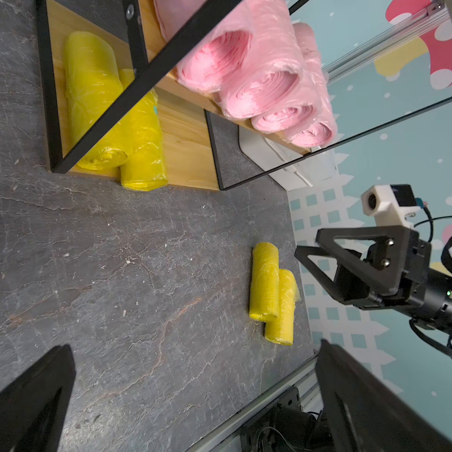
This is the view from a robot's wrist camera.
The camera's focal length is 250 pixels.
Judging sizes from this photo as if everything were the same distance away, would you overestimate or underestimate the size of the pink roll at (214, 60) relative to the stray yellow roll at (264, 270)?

overestimate

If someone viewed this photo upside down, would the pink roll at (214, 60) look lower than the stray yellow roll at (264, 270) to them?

yes

